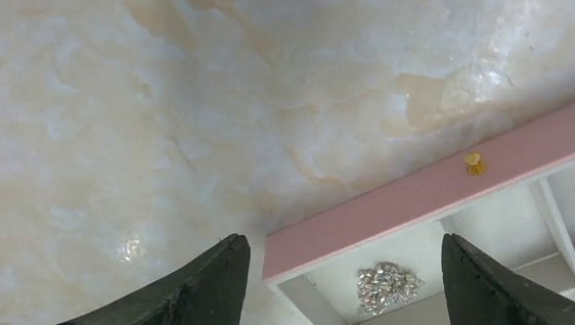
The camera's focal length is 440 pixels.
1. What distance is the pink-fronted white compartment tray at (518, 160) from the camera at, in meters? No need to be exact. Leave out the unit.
0.17
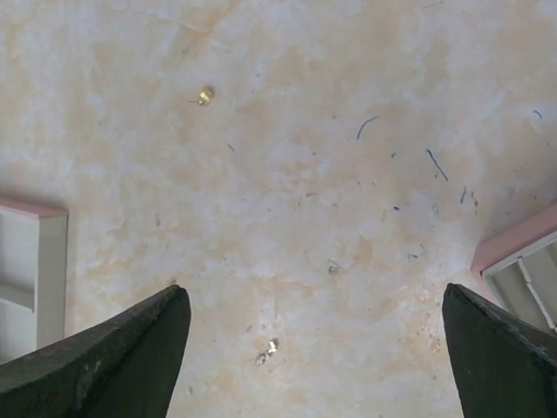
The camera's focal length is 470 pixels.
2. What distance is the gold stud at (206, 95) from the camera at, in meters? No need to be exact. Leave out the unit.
0.37
